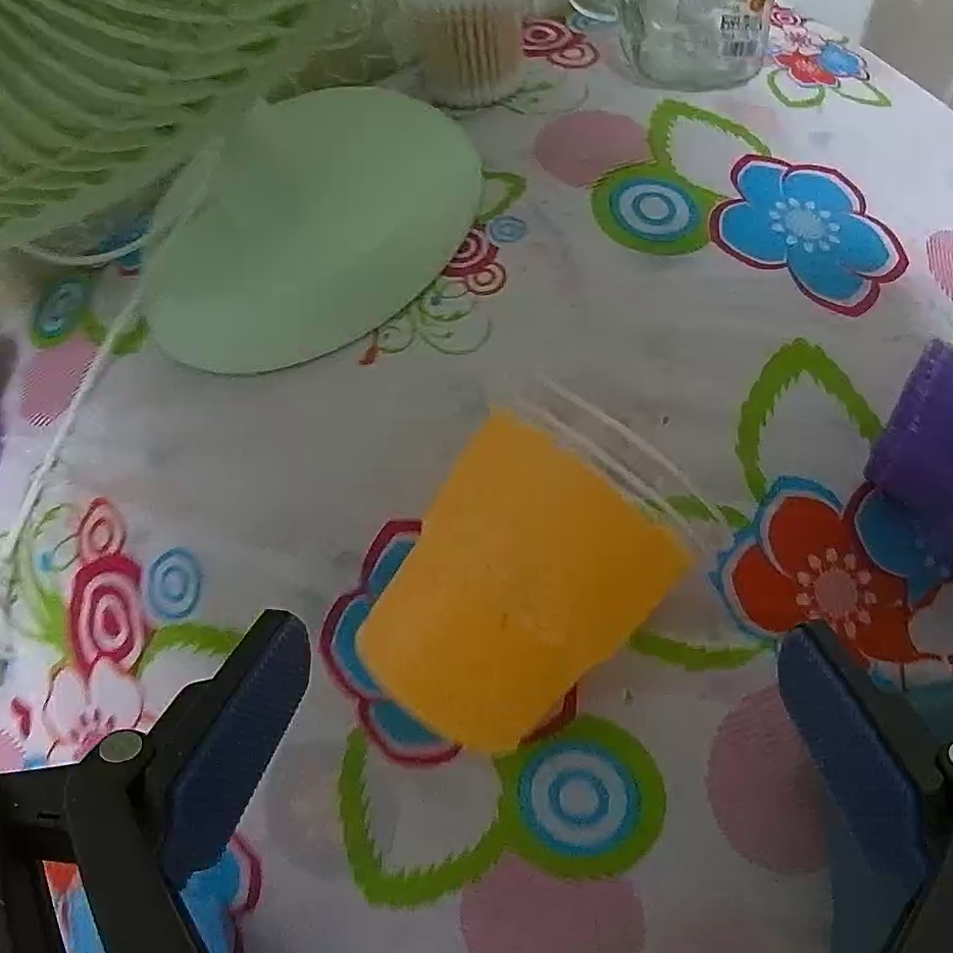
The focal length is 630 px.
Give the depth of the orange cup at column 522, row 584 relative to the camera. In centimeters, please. It's roughly 13.5 cm from the lens.
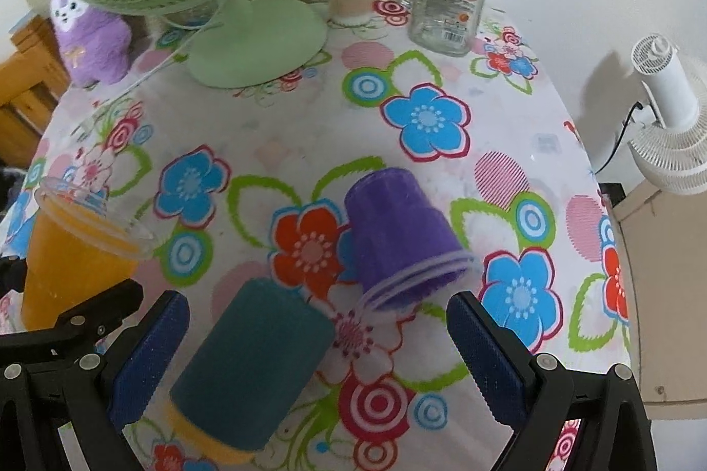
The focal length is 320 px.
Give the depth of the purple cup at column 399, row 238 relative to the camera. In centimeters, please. It's roughly 16.1 cm from the lens.
